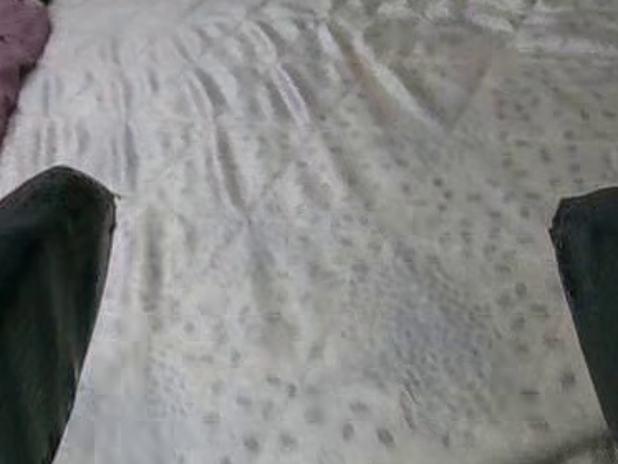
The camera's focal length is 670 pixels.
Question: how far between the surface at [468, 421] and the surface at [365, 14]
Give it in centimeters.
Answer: 44.9 cm.

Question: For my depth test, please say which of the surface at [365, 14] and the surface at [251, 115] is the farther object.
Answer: The surface at [365, 14].

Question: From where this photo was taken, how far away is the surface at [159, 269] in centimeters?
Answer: 41.3 cm.

